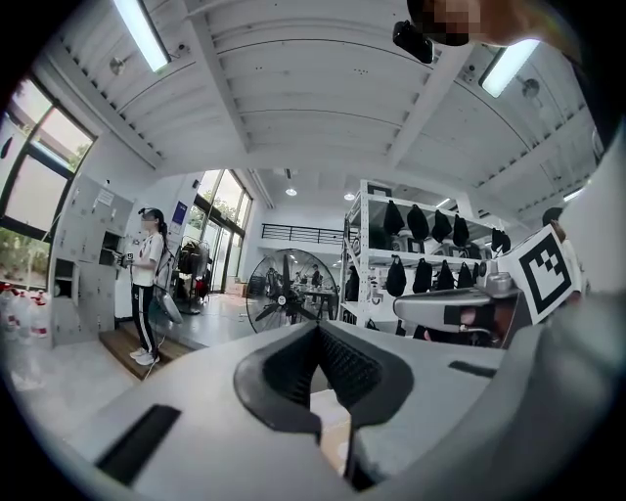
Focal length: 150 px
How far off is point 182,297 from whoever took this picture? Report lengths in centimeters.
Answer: 254.5
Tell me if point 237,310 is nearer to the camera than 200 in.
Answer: yes
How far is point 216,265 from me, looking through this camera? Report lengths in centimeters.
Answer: 452.4
